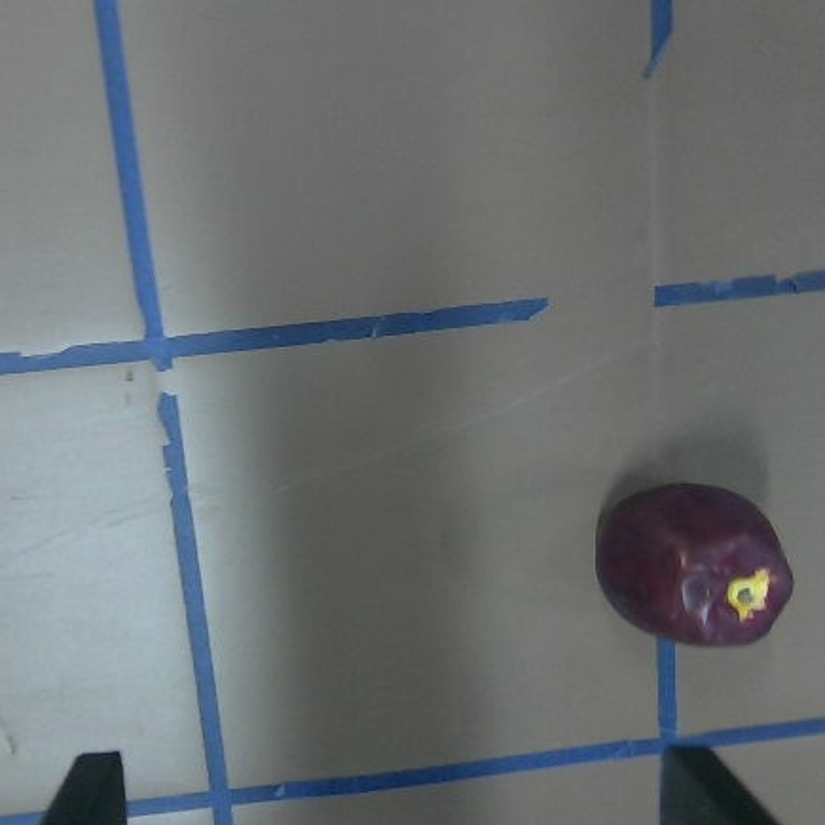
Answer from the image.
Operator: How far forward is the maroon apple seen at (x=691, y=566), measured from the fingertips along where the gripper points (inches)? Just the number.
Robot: 8.6
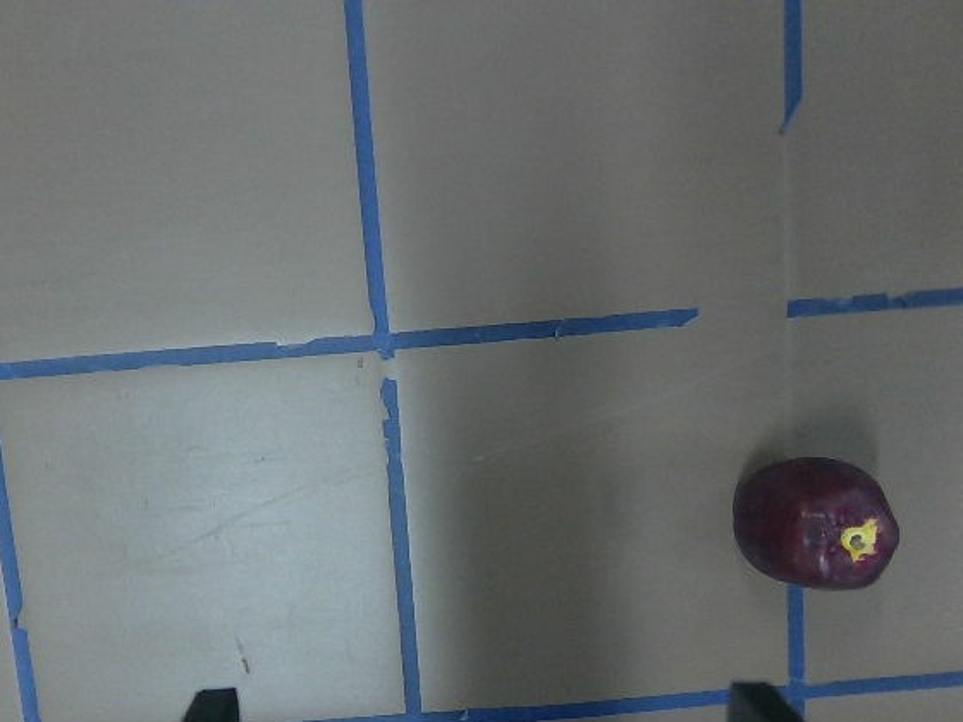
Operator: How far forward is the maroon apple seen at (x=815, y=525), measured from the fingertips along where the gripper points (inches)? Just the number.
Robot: 10.0
